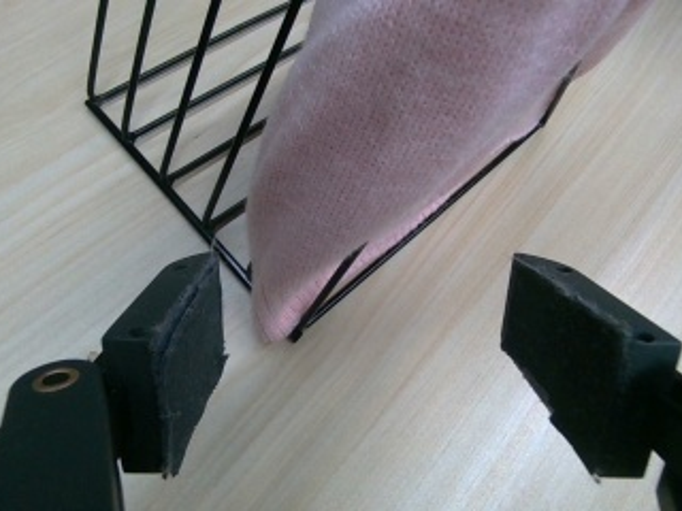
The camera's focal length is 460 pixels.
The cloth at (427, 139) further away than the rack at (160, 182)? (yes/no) No.
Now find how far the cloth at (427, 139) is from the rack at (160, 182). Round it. 6 inches.
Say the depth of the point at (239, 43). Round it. 10 inches.
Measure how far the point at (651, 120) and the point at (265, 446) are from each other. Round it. 11 inches.
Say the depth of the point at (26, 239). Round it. 8 inches.
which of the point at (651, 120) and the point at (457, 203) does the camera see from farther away The point at (651, 120).
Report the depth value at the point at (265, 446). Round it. 7 inches.
